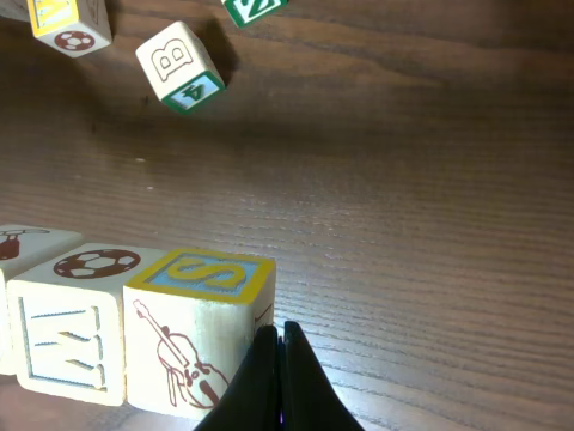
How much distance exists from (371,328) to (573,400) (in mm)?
96

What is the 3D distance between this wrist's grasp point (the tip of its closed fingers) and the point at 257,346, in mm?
16

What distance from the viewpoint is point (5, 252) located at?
0.109 meters

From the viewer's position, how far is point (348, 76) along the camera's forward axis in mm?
203

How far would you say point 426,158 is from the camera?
19.7 cm

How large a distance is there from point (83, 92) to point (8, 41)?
0.218ft

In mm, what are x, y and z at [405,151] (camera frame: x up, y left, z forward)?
(32, -60, 199)

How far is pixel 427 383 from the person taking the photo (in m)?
0.198

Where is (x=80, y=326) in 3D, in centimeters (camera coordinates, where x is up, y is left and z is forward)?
(-2.7, 5.1, 9.3)

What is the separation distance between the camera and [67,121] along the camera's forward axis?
0.231 metres

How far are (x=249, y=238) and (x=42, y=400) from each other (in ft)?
0.564

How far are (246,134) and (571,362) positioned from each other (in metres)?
0.194

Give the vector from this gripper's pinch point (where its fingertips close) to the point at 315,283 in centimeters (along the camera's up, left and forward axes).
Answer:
(-0.1, -1.9, 11.2)

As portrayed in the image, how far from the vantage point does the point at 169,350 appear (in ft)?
0.292

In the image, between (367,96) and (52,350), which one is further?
(367,96)

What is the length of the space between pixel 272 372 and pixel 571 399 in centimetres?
18.7

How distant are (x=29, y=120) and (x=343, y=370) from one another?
24.1 cm

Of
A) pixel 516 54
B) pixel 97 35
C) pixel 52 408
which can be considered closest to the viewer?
pixel 516 54

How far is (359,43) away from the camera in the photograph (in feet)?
0.662

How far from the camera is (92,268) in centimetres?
10.5

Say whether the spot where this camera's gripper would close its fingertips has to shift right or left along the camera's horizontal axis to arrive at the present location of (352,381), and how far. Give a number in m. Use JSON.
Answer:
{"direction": "right", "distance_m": 0.039}

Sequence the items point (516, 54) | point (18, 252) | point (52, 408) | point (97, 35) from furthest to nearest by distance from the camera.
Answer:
point (52, 408)
point (97, 35)
point (516, 54)
point (18, 252)

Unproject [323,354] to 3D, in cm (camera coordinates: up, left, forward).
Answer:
(-7.4, -1.9, 20.7)

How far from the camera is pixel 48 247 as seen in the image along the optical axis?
0.114 metres

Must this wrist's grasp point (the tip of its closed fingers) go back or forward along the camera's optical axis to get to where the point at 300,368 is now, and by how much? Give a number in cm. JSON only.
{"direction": "back", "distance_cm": 2.3}

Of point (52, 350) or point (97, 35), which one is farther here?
point (97, 35)

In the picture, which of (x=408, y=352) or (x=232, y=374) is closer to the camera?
(x=232, y=374)
